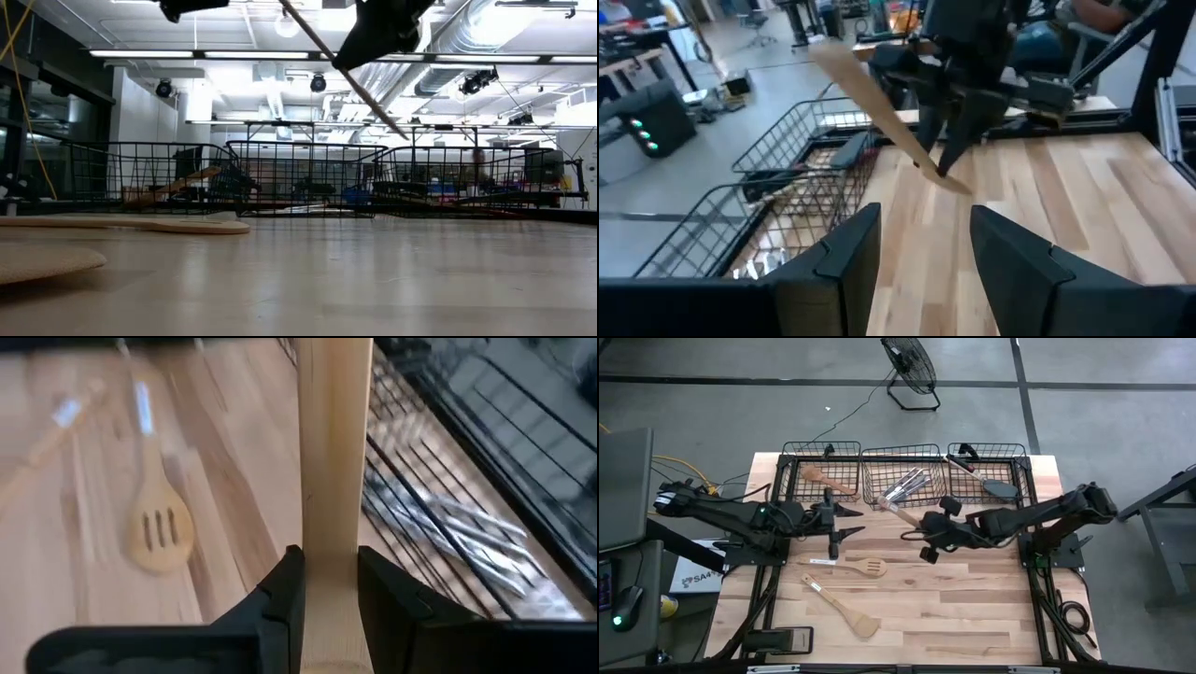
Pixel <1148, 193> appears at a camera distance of 47.6 centimeters.
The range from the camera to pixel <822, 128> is 83.1 centimeters.
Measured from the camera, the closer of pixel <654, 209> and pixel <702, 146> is pixel <654, 209>.
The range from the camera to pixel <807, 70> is 470.6 centimeters.
